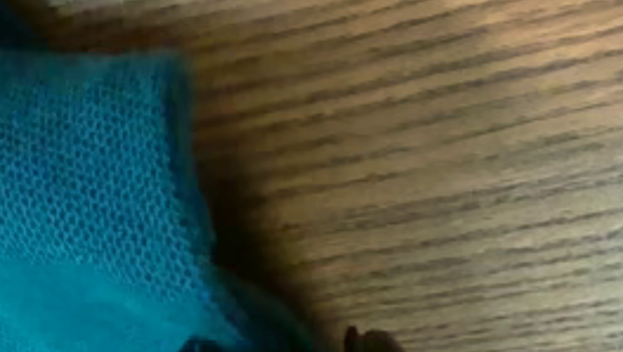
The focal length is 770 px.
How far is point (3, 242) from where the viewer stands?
104 mm

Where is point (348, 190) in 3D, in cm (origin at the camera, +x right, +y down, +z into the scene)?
(0.6, 0.2, 12.4)

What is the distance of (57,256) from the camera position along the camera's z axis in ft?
0.337

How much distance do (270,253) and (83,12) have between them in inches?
1.95

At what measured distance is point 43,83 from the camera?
102mm

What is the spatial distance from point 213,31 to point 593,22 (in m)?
0.058

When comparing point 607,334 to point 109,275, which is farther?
point 607,334

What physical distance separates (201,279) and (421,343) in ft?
0.150

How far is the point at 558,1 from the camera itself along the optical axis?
111 mm

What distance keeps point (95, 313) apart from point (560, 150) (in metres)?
0.074

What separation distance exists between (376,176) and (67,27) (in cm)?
5.5

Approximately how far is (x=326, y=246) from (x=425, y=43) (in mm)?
37

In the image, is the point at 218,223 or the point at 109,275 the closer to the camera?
the point at 109,275

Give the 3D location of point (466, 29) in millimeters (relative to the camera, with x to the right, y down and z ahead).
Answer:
(23, -22, 114)

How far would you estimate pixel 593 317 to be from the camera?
4.94 inches

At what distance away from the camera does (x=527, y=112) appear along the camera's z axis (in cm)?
11.7

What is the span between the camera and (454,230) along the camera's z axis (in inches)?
4.87

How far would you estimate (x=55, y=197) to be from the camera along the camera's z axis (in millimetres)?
100

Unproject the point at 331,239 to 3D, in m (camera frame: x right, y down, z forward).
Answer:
(0.003, 0.010, 0.127)

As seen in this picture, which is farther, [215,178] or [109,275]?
[215,178]

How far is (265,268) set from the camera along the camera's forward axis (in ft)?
0.425
